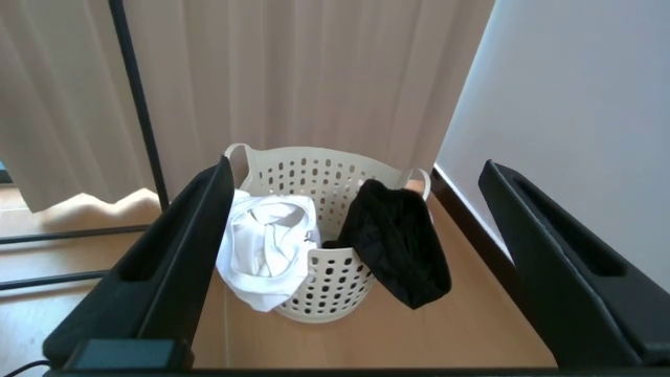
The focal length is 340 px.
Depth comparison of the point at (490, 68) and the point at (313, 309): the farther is the point at (490, 68).
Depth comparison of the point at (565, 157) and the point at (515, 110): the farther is the point at (515, 110).
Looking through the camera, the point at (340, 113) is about 116.0 centimeters away.
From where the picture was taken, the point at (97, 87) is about 95.5 centimeters away.
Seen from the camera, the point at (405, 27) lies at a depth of 106.6 centimeters.
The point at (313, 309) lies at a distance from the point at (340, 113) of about 65.5 centimeters.
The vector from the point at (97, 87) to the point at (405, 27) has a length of 92.7 centimeters.
